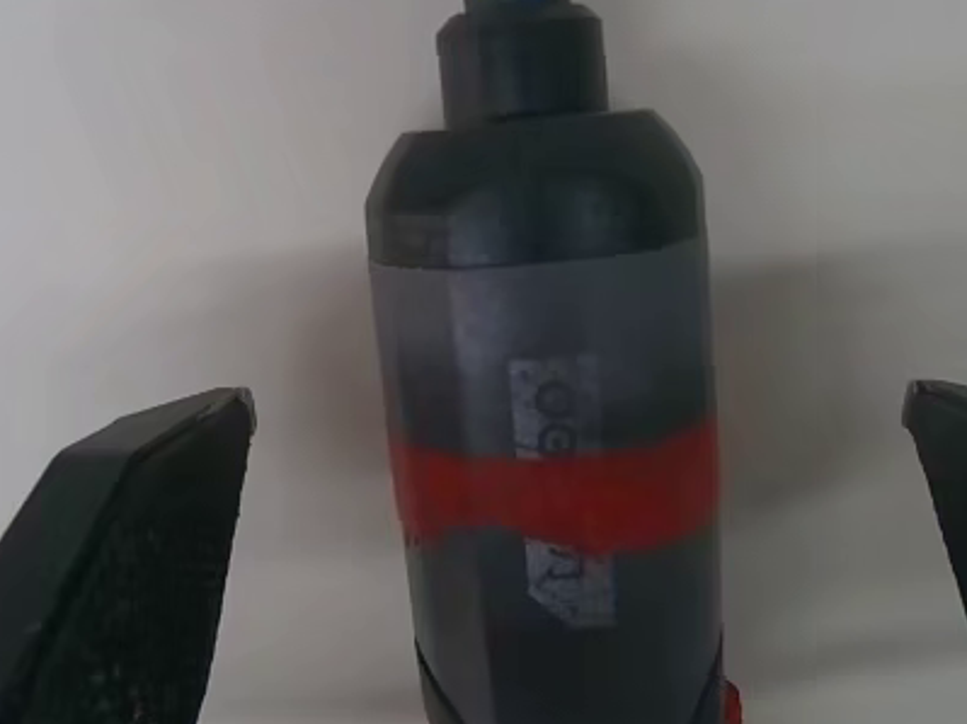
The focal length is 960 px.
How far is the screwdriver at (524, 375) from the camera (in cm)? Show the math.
True size ≈ 3.4 cm
Edges: (385, 386), (709, 362)
Size in the image = √((709 − 385)² + (386 − 362)²) = 325 px
Distance = focal length × true size ÷ size in the image = 960 × 3.4 ÷ 325 = 10.0 cm
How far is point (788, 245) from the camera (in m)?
0.116
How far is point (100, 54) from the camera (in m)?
0.110
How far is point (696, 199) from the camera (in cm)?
9.7
